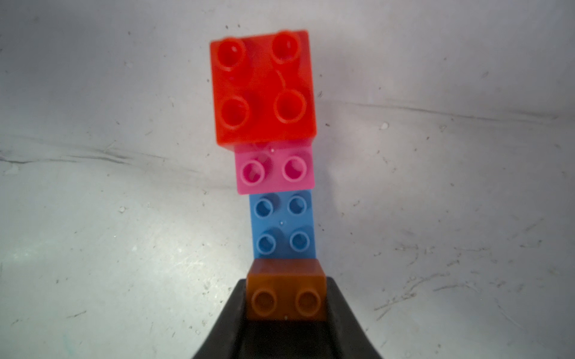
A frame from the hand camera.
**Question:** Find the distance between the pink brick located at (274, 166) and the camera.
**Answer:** 7.8 centimeters

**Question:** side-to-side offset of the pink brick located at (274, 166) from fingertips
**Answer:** 0.4 centimeters to the left

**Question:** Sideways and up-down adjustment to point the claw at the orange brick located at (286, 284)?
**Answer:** 0.0 centimeters to the right, then 1.9 centimeters up

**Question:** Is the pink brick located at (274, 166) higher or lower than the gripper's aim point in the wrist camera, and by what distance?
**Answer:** 5.6 centimeters up

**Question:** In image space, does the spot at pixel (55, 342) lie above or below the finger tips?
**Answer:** below

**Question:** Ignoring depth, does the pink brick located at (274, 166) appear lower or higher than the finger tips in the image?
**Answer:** higher

